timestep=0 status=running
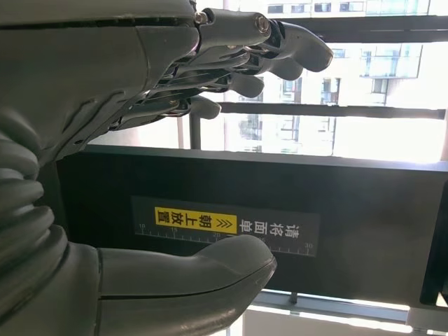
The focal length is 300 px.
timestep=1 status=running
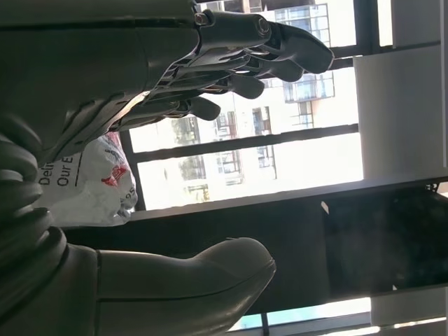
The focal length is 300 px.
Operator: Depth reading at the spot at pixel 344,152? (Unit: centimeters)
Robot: 210.0 centimetres
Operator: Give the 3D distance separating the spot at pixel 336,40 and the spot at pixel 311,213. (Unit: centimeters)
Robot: 198.4 centimetres
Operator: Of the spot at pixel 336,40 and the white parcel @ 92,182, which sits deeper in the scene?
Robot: The spot at pixel 336,40
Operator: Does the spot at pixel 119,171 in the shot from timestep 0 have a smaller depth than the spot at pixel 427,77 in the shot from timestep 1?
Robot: Yes
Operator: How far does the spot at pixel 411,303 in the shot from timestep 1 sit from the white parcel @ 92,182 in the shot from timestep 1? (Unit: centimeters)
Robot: 238.6 centimetres
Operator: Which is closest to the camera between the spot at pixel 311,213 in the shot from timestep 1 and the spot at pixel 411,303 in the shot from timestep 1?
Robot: The spot at pixel 311,213 in the shot from timestep 1
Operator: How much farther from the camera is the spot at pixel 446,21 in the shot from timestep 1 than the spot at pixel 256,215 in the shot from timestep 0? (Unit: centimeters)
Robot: 143.8 centimetres
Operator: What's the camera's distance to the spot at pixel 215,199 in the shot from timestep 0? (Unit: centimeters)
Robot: 29.7 centimetres
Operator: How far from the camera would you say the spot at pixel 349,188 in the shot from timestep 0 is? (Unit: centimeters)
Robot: 26.0 centimetres
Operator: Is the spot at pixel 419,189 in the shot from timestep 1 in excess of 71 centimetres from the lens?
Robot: No
